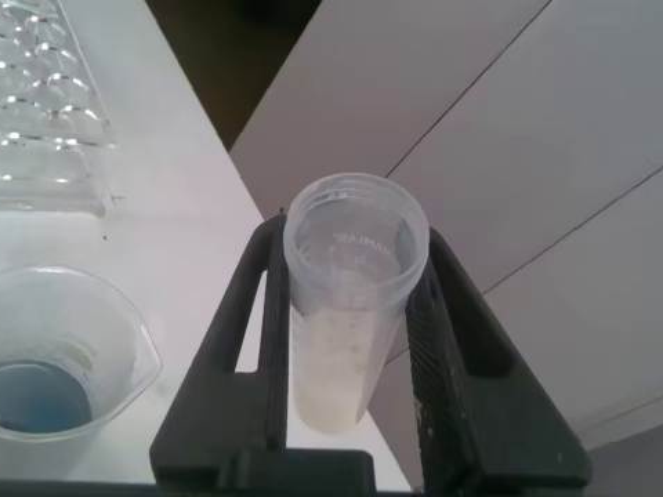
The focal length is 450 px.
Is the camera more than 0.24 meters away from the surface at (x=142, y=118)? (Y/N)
Y
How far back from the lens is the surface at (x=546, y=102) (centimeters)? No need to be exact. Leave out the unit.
95
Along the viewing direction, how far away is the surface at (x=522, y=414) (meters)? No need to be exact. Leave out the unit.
0.07
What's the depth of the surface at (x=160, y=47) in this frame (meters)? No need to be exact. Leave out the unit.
0.57
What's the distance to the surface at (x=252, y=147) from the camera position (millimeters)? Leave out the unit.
1312
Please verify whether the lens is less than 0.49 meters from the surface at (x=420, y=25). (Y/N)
N
